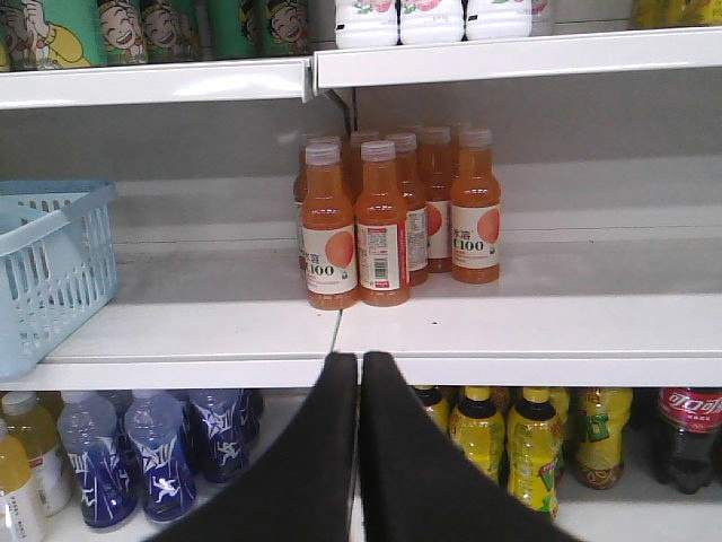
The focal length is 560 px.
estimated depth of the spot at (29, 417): 74 centimeters.
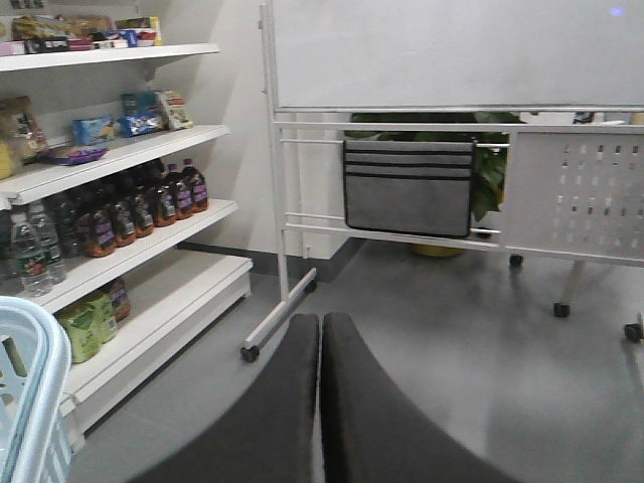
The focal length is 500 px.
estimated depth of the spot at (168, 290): 188 centimeters.
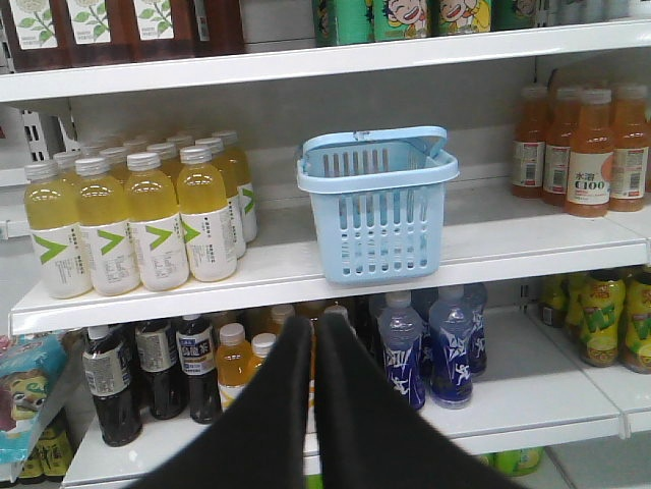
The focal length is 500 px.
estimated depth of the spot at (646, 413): 80 centimeters.
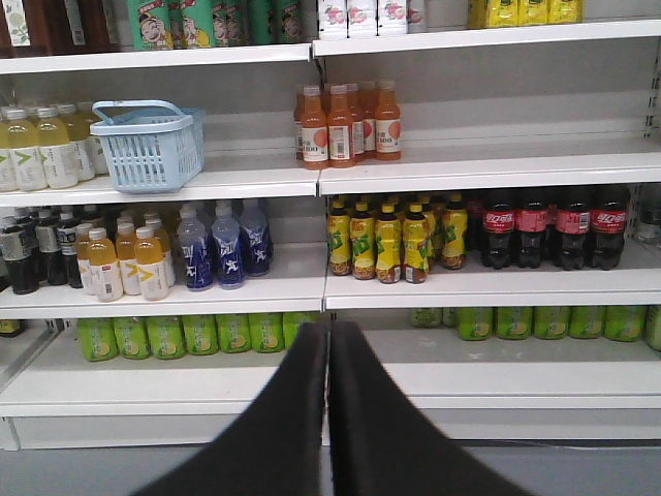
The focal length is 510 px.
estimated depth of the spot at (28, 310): 132 centimeters.
